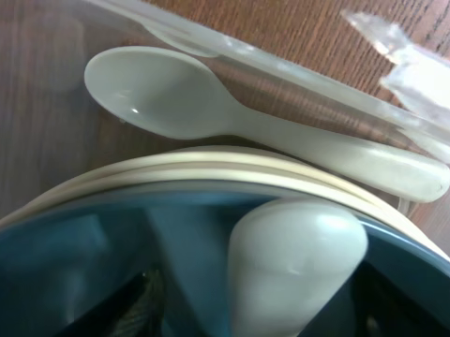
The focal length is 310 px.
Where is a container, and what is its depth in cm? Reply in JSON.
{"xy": [36, 135], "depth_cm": 14.0}
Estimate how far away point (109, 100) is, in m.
0.115
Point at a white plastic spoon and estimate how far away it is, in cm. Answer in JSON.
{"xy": [151, 83], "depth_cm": 11.7}
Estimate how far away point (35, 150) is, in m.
0.142
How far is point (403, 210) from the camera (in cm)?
15.4
